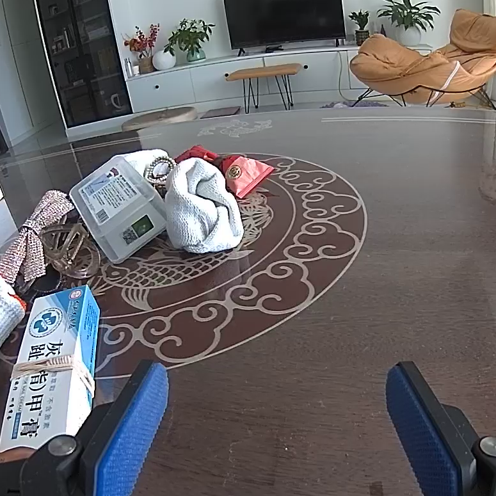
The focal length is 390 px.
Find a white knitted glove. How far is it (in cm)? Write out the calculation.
Position in the image: (203, 216)
Opposite edges: (200, 158), (206, 252)
Apparent size = sqrt((206 - 200)**2 + (252 - 158)**2) = 94 px
Real size ~ 6.6 cm
Distance from the camera = focal length * real size / apparent size = 390 * 6.6 / 94 = 27.4 cm
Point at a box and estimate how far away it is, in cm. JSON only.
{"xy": [50, 399], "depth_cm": 15.5}
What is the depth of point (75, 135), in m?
3.367
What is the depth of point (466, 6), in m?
2.205
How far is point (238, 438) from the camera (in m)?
0.159
